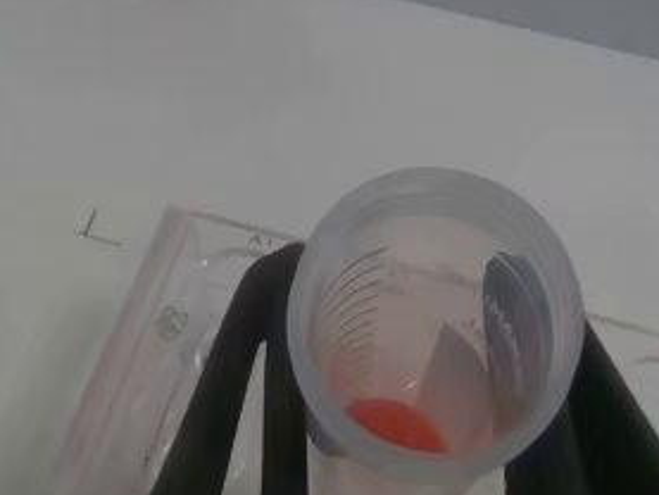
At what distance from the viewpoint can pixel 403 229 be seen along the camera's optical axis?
0.107 metres

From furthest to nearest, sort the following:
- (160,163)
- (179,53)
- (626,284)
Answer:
(179,53)
(160,163)
(626,284)

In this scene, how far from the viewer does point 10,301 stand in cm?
27.3

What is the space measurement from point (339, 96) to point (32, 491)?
0.193 meters

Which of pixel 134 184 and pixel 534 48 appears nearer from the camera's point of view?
pixel 134 184

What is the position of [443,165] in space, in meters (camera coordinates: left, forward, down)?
(-0.047, 0.320, -0.033)

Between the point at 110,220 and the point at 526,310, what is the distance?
0.220 m

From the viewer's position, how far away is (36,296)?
0.901ft

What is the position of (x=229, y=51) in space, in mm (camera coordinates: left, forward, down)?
(43, 339, -83)

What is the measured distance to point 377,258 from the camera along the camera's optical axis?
111 mm

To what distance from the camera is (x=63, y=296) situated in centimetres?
27.5

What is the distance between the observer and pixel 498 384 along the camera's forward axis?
0.360 feet

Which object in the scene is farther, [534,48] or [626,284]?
[534,48]

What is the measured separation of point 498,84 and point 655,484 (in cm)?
27.4

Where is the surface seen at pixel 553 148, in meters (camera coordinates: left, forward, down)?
(-0.091, 0.318, -0.040)

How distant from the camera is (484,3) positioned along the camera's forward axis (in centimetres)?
34.8

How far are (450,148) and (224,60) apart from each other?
4.07 inches

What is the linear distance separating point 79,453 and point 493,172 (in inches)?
7.34

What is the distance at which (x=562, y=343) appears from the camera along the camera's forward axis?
9.0cm

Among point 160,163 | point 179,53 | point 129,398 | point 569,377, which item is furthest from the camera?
point 179,53

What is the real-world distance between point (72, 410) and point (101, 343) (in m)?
0.025

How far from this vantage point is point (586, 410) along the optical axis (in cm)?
9.1

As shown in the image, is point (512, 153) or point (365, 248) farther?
point (512, 153)
